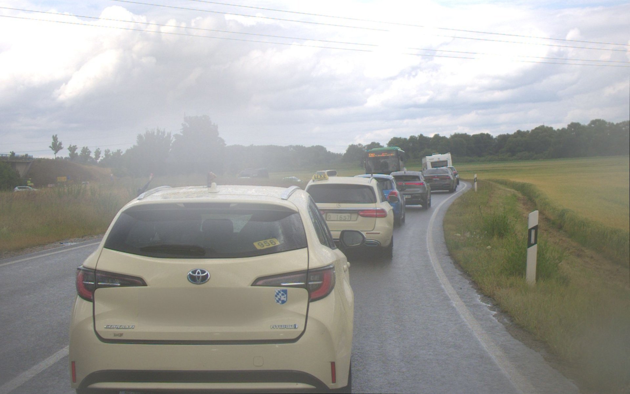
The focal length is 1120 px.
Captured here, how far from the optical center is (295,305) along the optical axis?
20.5 ft

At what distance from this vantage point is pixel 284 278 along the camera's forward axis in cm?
625

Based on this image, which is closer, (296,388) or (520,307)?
(296,388)

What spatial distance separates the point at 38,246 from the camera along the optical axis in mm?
23829

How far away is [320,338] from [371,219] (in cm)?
1282

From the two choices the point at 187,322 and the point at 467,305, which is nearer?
the point at 187,322

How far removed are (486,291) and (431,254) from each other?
6.40m

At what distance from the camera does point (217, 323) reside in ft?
20.6

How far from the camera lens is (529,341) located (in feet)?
33.9

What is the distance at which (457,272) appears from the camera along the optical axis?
692 inches

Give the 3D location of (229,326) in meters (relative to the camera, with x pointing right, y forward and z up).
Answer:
(-0.46, 6.18, -0.73)

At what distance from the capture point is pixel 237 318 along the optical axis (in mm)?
6187

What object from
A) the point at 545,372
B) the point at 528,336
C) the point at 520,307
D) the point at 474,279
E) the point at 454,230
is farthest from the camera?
the point at 454,230

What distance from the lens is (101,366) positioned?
20.3 feet

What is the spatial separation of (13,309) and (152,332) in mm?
7050

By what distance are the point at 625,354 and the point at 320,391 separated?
10.8ft

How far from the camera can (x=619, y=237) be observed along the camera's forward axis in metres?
28.6

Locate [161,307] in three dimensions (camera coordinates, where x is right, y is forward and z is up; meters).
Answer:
(-0.83, 6.20, -0.63)

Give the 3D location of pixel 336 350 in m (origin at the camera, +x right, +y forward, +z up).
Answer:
(0.13, 6.28, -0.87)

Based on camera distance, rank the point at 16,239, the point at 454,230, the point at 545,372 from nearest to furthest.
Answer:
the point at 545,372 < the point at 16,239 < the point at 454,230

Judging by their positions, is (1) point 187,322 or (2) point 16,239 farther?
(2) point 16,239

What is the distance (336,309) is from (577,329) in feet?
15.2

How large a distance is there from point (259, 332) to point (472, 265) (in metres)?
12.4
